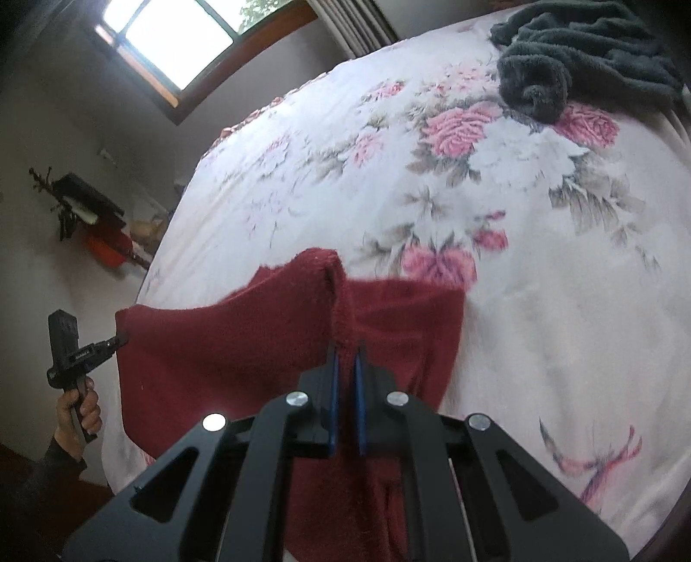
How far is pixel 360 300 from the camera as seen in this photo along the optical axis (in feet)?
0.90

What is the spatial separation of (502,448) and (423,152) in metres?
0.38

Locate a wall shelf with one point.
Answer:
(87, 202)

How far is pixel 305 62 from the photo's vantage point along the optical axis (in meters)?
1.22

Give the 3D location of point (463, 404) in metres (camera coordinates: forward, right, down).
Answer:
(0.177, 0.091, 0.094)

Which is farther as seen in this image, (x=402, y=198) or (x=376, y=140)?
(x=376, y=140)

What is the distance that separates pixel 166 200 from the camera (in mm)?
2267

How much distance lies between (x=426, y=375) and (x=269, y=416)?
0.15 metres

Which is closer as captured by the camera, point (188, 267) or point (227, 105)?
point (188, 267)

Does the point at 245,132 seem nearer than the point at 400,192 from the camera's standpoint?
No

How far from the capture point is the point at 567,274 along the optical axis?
0.17 meters

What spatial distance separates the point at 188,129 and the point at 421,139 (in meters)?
2.12

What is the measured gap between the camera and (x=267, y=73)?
4.189ft

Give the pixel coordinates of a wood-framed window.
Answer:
(172,39)

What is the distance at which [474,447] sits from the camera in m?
0.06

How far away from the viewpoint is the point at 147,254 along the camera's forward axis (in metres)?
1.92

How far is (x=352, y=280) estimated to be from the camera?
11.73 inches

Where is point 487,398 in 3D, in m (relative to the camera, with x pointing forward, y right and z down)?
(0.167, 0.108, 0.087)

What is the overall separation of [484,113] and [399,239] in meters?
0.26
